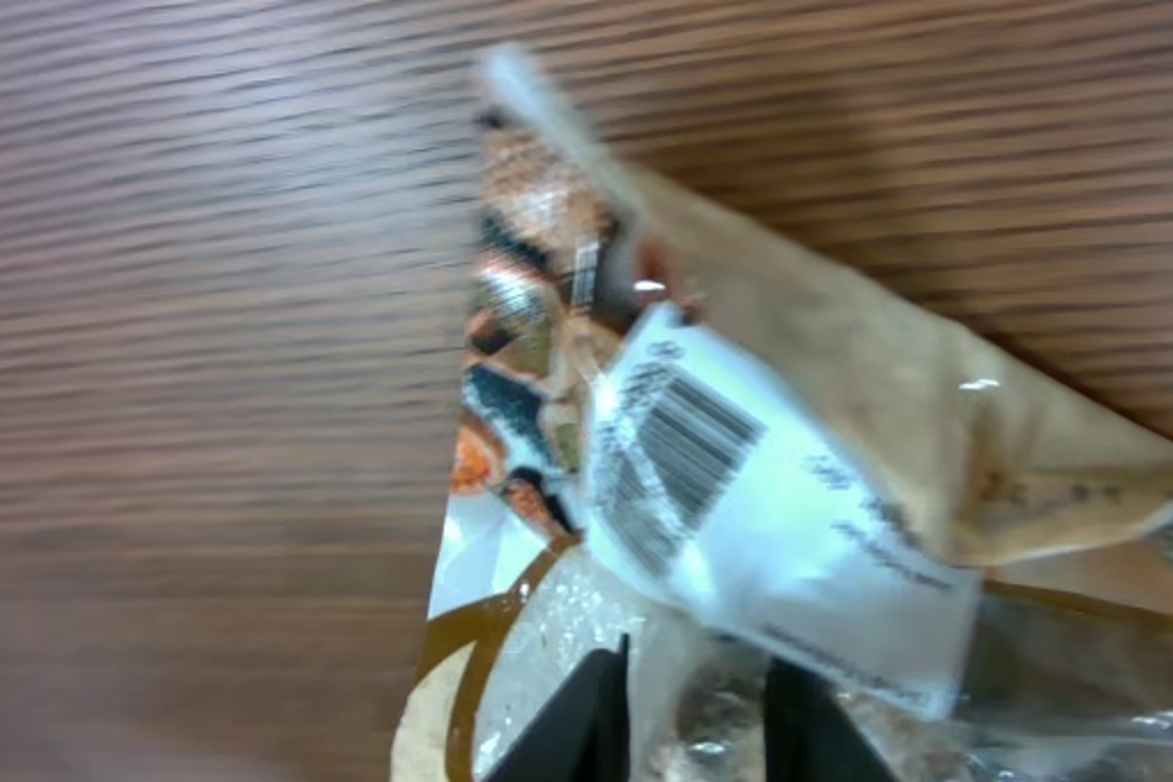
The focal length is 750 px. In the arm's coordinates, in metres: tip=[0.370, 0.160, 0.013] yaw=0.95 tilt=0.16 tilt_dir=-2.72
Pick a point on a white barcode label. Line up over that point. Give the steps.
White barcode label: at (744, 527)
Spot straight below the gripper: (699, 656)
Error right in the image ~ 0.006 m
Error up in the image ~ 0.021 m
Image right, in the arm's axes = (cos(yaw), sin(yaw)) = (cos(0.95), sin(0.95)) = (0.582, 0.813)
Image up, in the arm's axes = (-sin(yaw), cos(yaw)) = (-0.813, 0.582)
Move = error right * image right + error up * image up = 0.006 * (0.582, 0.813) + 0.021 * (-0.813, 0.582) = (-0.014, 0.017) m
Goal = tip + move = (0.370, 0.160) + (-0.014, 0.017) = (0.356, 0.177) m
Distance to move = sqrt((-0.014)**2 + 0.017**2) = 0.022 m
Already lined up (within 0.02 m)? 0.022 >= 0.02, so no
